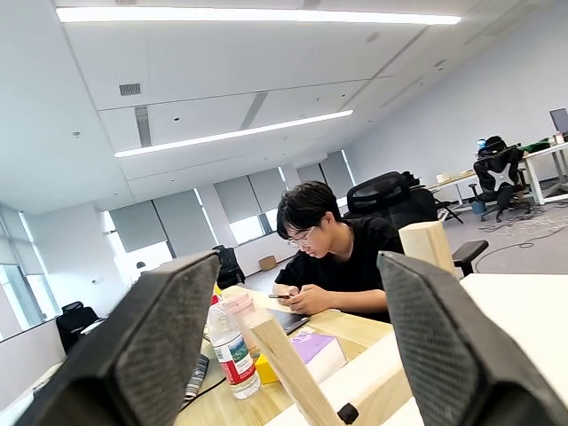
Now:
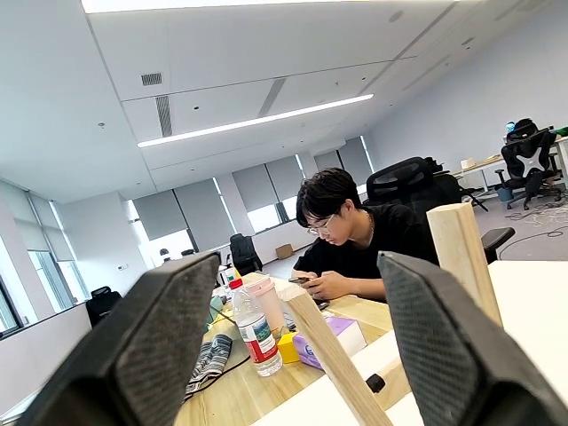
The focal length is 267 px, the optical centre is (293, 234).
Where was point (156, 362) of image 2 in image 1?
on the gripper
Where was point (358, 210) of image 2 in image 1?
[338, 223]
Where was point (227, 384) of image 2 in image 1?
[201, 408]
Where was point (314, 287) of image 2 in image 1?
[296, 304]
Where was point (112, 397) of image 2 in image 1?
on the gripper
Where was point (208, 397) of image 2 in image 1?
[179, 423]
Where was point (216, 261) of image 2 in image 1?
on the gripper
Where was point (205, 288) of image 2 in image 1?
on the gripper
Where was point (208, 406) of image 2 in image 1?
out of view
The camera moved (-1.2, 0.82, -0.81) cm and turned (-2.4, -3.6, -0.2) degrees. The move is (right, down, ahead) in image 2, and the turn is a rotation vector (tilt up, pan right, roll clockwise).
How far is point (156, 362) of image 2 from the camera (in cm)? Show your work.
Match in image 1: it moves with the camera, so can't triangulate
Depth by eye ≈ 6.2 cm
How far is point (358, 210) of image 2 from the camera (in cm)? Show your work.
Match in image 1: (338, 223)
Lens distortion: small
With the camera's turn undone = (338, 223) rotated by (2.4, 3.6, 0.2) degrees = (356, 212)
Disparity in x = 356 − 358 = -2 px, too small to triangulate
Depth by eye ≈ 90.4 cm
